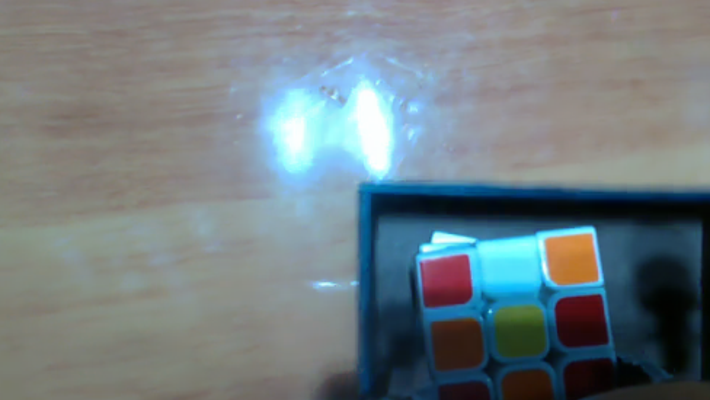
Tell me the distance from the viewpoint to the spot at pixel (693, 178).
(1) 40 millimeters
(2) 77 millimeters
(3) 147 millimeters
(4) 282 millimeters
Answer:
(4) 282 millimeters
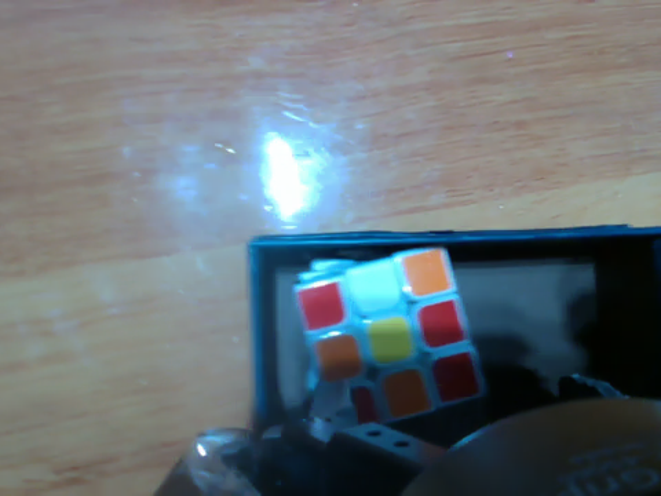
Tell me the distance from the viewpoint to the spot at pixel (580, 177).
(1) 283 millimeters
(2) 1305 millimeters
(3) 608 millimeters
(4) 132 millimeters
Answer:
(1) 283 millimeters
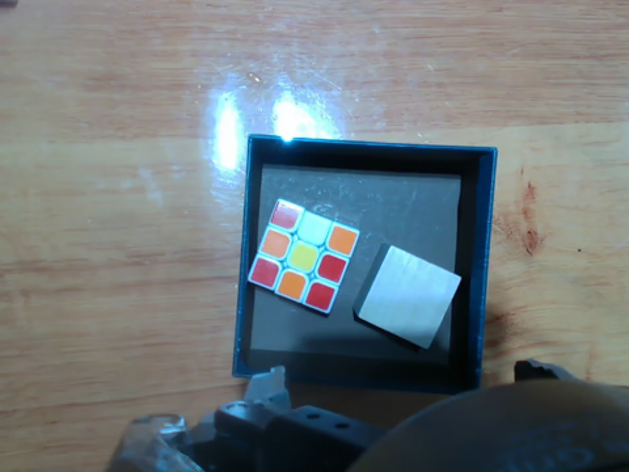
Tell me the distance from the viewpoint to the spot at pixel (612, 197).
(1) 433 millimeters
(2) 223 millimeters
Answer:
(1) 433 millimeters
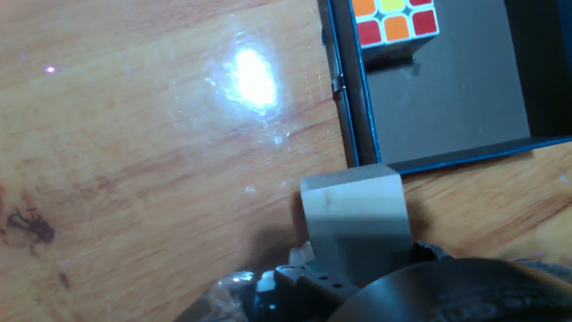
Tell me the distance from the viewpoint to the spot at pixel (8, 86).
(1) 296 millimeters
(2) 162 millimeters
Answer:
(1) 296 millimeters
